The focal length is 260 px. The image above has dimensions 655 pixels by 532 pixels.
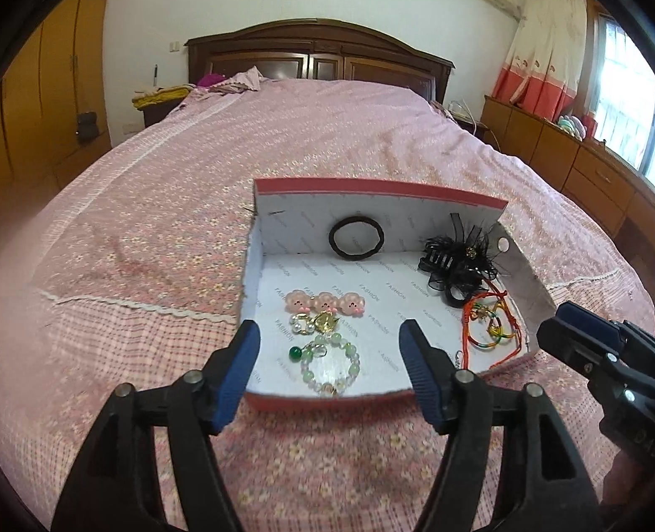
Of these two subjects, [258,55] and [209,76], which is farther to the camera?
[258,55]

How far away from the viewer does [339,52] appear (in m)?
1.399

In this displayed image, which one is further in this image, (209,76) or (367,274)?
(209,76)

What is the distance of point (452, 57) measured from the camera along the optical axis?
144.6 centimetres

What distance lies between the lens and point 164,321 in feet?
0.625

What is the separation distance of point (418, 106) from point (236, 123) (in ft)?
3.856

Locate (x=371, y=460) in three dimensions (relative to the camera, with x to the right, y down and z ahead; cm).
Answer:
(3.0, 13.1, 13.4)

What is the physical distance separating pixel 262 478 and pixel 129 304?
0.632 ft

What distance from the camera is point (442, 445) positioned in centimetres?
13.8

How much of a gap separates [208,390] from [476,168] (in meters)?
0.685

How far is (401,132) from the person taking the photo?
713 millimetres

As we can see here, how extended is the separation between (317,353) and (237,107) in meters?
1.072

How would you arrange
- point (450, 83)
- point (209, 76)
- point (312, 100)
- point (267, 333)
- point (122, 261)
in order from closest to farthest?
point (267, 333)
point (122, 261)
point (312, 100)
point (209, 76)
point (450, 83)

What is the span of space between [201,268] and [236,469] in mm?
191

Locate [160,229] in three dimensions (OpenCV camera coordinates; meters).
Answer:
(-0.211, -0.046, 0.275)

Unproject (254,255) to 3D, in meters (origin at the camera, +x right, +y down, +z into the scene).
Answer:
(-0.062, -0.008, 0.212)

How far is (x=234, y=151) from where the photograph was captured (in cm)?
47.9

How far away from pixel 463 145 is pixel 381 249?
0.720 m

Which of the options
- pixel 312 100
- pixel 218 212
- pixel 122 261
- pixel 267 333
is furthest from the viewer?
pixel 312 100

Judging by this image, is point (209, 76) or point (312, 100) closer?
point (312, 100)

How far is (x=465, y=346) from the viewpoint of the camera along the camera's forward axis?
0.200m

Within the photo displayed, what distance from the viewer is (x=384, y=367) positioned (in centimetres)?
18.6

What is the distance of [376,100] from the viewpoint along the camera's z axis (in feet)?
3.854
